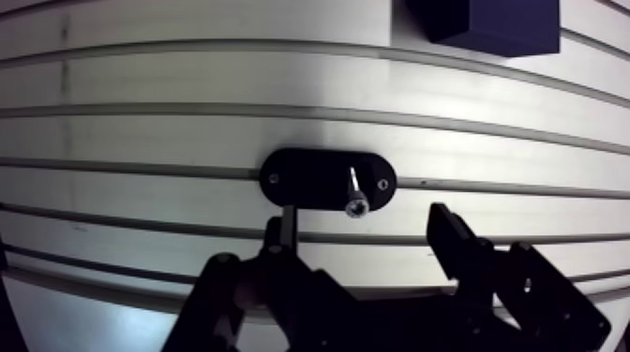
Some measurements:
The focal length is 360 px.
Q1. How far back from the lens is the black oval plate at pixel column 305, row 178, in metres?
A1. Approximately 0.266 metres.

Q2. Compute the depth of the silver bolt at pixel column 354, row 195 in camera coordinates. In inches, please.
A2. It's 9.0 inches away.

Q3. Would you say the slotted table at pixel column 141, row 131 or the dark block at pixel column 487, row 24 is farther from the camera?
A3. That's the slotted table.

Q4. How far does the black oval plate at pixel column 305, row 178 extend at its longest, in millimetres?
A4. Around 105 millimetres, longest side.

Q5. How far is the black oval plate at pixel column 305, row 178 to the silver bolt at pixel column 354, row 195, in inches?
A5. It comes to 1.9 inches.

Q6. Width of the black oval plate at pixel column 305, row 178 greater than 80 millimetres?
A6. no

